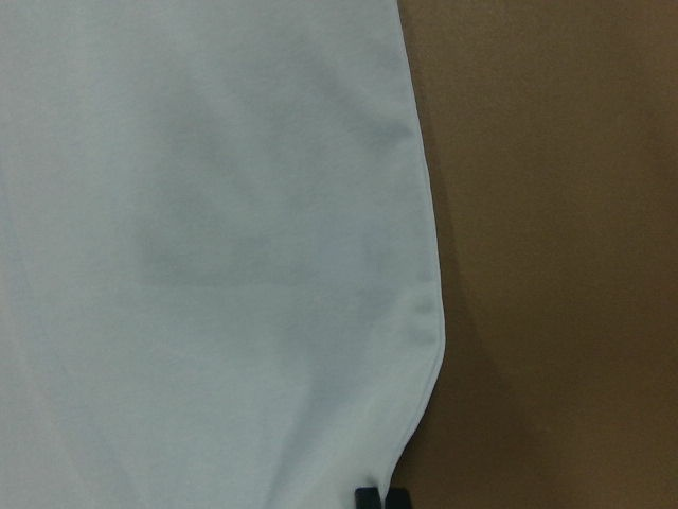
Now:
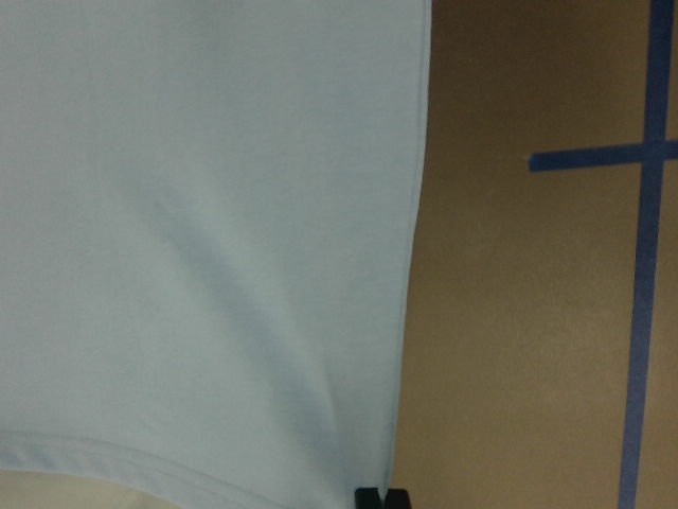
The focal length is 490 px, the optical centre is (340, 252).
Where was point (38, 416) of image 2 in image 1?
out of view
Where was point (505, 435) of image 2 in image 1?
out of view
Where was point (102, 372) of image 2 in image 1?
out of view
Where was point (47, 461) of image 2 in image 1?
out of view
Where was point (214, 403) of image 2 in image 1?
out of view
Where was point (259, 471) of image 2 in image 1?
out of view
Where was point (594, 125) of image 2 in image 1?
out of view
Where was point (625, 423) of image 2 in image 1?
out of view
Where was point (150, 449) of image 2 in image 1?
out of view
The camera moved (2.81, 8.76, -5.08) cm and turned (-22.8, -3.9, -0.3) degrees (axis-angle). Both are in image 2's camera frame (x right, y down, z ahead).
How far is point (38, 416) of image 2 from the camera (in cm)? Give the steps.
In image 1: out of view, so can't triangulate
Depth by eye: about 27.9 cm
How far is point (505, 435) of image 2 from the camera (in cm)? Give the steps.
In image 1: out of view, so can't triangulate
Depth by eye: about 31.3 cm
